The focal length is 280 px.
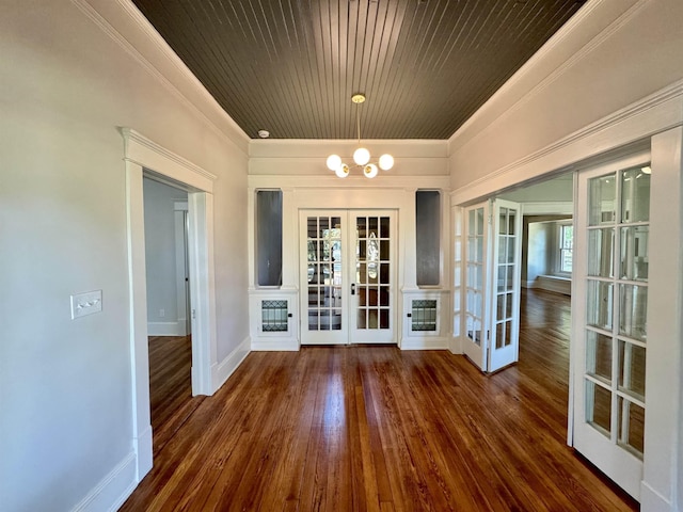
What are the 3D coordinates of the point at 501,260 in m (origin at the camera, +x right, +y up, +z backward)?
(1.91, -0.06, -3.38)

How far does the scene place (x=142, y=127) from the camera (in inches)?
75.2

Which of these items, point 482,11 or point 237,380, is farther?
point 237,380

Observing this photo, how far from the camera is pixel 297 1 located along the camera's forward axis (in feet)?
5.65

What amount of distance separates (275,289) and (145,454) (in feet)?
7.75

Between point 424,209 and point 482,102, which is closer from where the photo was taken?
point 482,102

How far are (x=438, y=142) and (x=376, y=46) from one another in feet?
7.19

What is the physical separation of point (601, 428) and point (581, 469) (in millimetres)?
315

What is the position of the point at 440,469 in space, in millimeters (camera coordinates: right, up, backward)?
(676, -1465, -1933)

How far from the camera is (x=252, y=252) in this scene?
4.06 m

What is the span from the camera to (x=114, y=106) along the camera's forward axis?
1668mm

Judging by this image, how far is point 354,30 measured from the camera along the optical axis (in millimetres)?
1956

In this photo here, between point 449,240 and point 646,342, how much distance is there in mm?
2563

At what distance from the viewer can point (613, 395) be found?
1.82 meters

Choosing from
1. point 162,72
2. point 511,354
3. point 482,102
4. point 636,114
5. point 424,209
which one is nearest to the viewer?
point 636,114

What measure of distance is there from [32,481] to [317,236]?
133 inches

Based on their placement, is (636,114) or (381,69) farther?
(381,69)

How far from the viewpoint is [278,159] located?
13.2 feet

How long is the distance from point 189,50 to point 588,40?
8.96ft

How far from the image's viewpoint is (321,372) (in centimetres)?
339

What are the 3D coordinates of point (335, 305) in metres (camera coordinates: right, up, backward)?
(-0.09, -0.75, -4.25)

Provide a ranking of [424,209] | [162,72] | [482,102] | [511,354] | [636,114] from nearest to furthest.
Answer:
[636,114]
[162,72]
[482,102]
[511,354]
[424,209]

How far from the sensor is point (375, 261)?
13.8 feet
